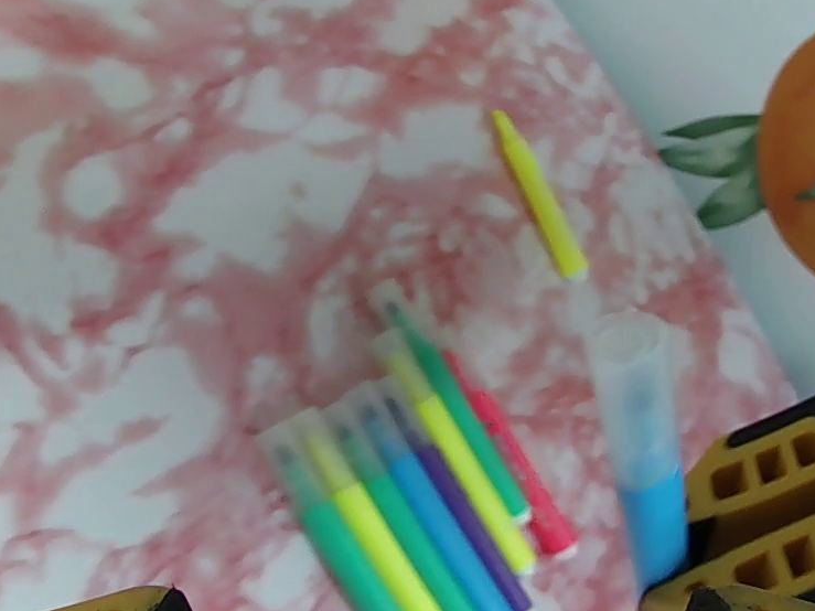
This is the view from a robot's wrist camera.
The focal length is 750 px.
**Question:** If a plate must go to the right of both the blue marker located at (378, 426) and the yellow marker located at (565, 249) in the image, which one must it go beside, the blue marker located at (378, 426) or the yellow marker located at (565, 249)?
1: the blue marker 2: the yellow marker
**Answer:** 2

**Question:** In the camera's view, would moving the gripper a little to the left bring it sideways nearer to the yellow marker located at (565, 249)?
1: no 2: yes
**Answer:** 1

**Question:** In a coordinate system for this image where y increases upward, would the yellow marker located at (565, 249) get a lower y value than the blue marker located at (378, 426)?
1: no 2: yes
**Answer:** 1

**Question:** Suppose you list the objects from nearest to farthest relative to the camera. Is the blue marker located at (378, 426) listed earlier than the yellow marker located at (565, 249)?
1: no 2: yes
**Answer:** 2

